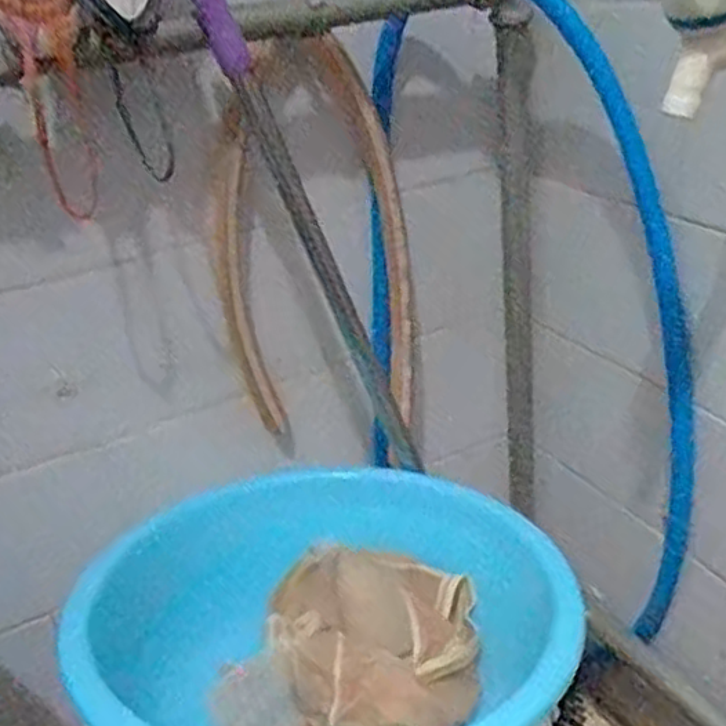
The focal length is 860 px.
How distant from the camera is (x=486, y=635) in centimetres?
64.3

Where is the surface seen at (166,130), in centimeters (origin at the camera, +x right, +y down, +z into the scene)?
(-14.8, -17.4, 64.7)

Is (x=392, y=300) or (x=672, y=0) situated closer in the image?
(x=672, y=0)

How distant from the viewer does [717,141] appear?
22.59 inches

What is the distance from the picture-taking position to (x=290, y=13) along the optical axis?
2.130 ft

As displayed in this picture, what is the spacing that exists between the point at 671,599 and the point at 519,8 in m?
0.539

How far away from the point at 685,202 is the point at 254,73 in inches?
13.18

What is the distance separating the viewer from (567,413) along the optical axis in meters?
0.911

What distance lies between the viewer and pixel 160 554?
0.637 meters

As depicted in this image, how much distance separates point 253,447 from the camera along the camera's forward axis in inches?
33.46

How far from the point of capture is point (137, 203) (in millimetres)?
663

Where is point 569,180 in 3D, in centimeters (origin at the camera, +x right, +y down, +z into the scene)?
(18.8, -16.7, 78.3)

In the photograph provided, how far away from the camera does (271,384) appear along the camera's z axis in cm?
80.5

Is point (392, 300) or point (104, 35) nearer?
point (104, 35)

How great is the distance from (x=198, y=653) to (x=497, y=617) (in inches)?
8.71

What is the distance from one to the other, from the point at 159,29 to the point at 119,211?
0.137m

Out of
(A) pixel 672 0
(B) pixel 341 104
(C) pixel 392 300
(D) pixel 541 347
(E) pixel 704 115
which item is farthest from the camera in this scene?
(D) pixel 541 347

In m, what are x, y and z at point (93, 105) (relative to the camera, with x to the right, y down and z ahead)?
(-0.188, -0.179, 0.602)

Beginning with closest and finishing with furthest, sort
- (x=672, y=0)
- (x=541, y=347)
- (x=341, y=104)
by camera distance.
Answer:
1. (x=672, y=0)
2. (x=341, y=104)
3. (x=541, y=347)

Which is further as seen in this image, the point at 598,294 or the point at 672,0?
the point at 598,294

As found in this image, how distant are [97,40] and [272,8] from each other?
5.18 inches

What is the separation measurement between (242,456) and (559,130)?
17.01 inches

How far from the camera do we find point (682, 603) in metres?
0.775
